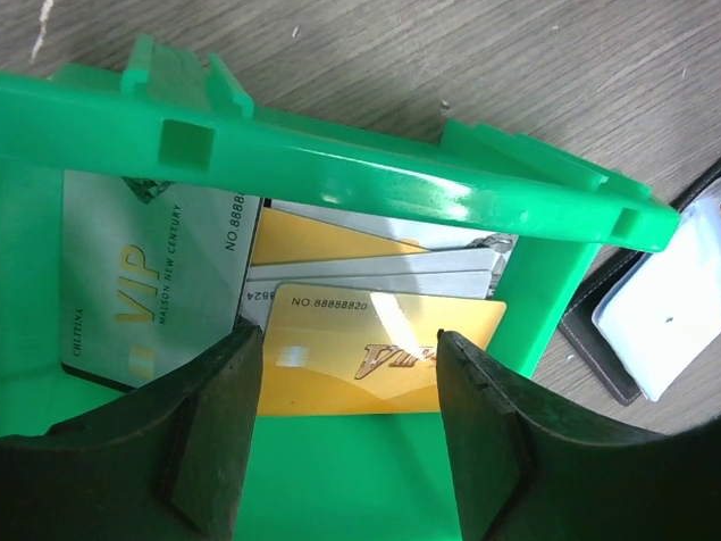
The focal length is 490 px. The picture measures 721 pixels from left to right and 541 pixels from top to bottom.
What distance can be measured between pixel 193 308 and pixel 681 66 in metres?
0.20

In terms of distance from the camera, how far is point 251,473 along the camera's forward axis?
0.16 m

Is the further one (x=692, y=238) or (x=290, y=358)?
(x=692, y=238)

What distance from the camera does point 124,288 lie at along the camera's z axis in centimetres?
13.6

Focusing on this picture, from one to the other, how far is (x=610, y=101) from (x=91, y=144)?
182 millimetres

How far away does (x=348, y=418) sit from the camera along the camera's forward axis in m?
0.19

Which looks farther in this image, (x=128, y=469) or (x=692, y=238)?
(x=692, y=238)

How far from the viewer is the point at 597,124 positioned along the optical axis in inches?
7.38

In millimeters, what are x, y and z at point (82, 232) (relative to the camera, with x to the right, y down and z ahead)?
(-73, -10, 127)

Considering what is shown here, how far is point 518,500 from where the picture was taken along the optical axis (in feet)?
0.24

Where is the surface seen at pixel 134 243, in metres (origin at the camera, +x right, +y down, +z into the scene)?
(-0.061, -0.007, 0.131)

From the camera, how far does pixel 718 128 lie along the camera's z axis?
210mm

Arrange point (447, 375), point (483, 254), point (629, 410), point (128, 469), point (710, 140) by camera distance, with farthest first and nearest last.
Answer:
1. point (629, 410)
2. point (710, 140)
3. point (483, 254)
4. point (447, 375)
5. point (128, 469)

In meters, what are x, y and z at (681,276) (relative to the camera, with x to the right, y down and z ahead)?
(0.154, 0.003, 0.235)

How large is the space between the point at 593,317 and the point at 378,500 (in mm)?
128

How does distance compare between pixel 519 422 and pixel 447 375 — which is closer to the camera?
pixel 519 422

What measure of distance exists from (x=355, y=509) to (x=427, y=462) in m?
0.04

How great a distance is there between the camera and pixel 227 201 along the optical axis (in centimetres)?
12.7

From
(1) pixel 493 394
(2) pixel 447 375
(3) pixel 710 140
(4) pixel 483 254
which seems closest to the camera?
(1) pixel 493 394

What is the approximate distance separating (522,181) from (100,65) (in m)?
0.11

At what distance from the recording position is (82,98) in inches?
2.52

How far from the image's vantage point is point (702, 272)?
240 millimetres

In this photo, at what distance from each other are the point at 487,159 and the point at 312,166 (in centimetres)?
7.0
